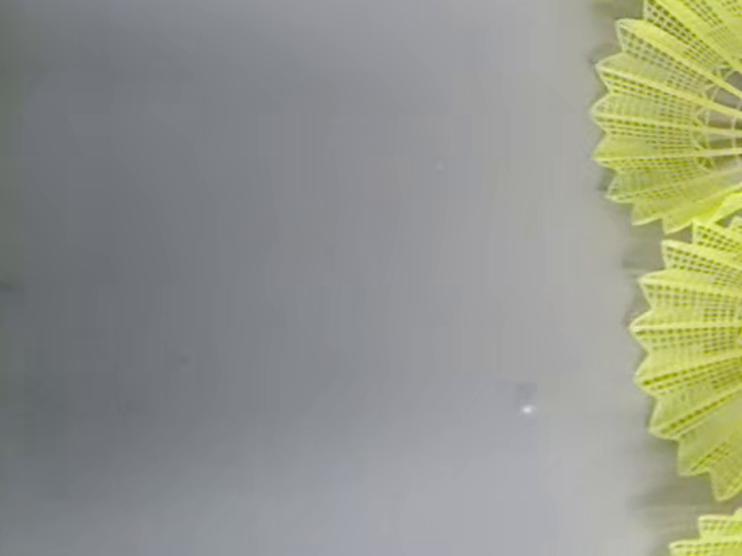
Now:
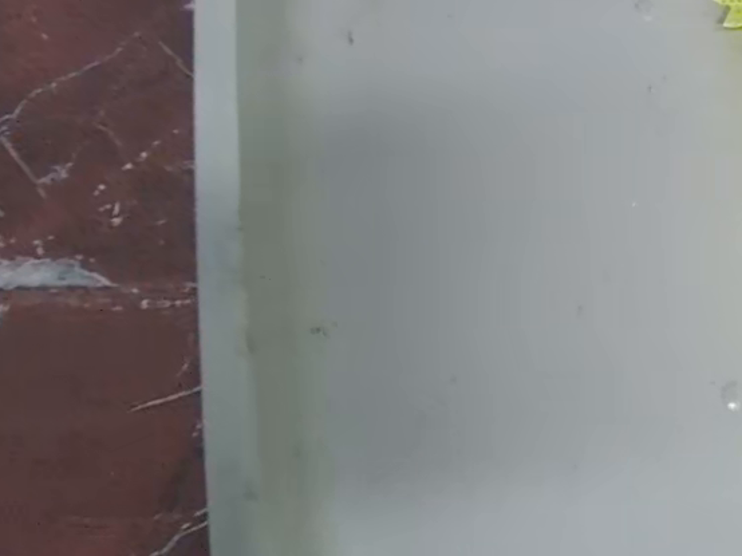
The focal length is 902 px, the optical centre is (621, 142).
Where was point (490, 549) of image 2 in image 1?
out of view
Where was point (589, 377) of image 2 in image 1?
[360, 366]
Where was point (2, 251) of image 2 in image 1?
out of view
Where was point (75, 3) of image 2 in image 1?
out of view
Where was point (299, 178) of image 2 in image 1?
out of view
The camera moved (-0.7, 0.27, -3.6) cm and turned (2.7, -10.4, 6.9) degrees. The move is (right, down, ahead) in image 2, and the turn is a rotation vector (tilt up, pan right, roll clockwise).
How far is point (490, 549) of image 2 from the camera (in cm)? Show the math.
Match in image 1: out of view, so can't triangulate
Estimated depth ~ 22.9 cm
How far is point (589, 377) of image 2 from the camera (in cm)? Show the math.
Match in image 1: (360, 366)
Lens distortion: small, but non-square pixels can throw off triangulation
Estimated depth ~ 25.1 cm
